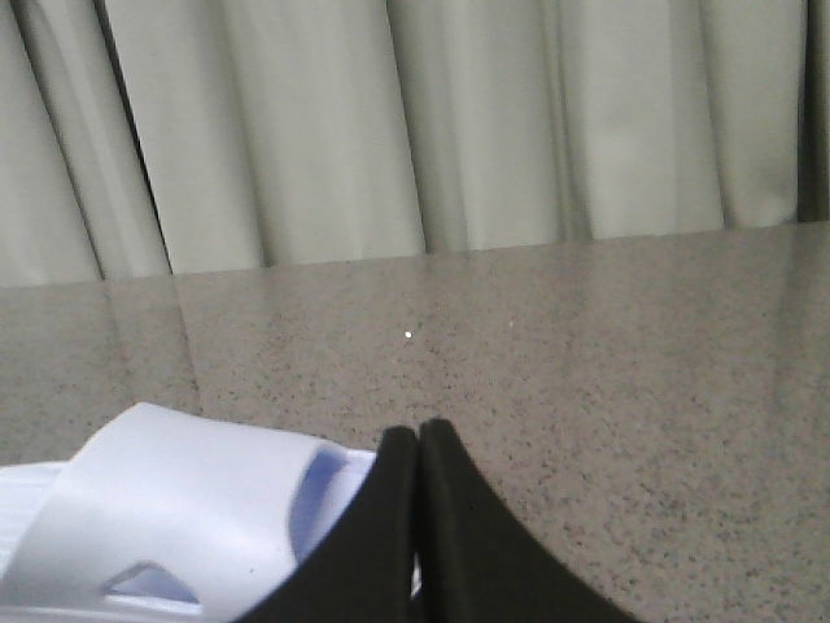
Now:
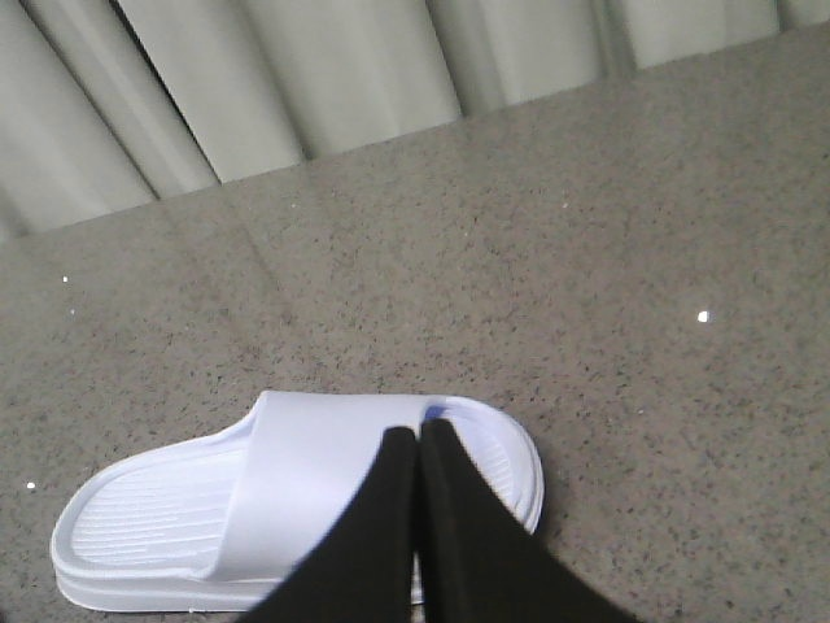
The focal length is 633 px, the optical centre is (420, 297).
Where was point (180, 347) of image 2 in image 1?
[69, 397]
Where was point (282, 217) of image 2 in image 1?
[224, 304]
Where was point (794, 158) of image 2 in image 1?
[735, 313]
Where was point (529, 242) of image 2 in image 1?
[470, 347]
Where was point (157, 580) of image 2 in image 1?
out of view
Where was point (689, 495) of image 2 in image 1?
[608, 589]
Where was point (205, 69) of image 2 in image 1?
[188, 160]
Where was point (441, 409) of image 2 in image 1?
[340, 464]
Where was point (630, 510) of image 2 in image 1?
hidden
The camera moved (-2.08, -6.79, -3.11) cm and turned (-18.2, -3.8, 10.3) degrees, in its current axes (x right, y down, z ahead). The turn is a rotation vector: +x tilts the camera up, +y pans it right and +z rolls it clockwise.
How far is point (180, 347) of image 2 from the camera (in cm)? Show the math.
Match in image 1: (69, 397)
Lens distortion: small
With the camera's turn undone = (69, 397) rotated by (18.2, 3.8, -10.3) degrees = (131, 250)
Disparity in y = 250 - 347 = -97 px
Pixels from centre = 250 - 297 = -47 px
Depth = (focal length × move down - pixels from centre × move ahead) / disparity = (633 × (-6.79) - (-47) × (-3.11)) / (-97) = (-4298.07 - 146.17) / (-97) = -4444.24 / (-97) = 45.8 cm
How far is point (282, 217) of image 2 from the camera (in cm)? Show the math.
Match in image 1: (224, 304)
Lens distortion: small
With the camera's turn undone = (224, 304) rotated by (18.2, 3.8, -10.3) degrees = (249, 132)
Disparity in y = 132 - 217 = -85 px
Pixels from centre = 132 - 297 = -165 px
Depth = (focal length × move down - pixels from centre × move ahead) / disparity = (633 × (-6.79) - (-165) × (-3.11)) / (-85) = (-4298.07 - 513.15) / (-85) = -4811.22 / (-85) = 56.6 cm
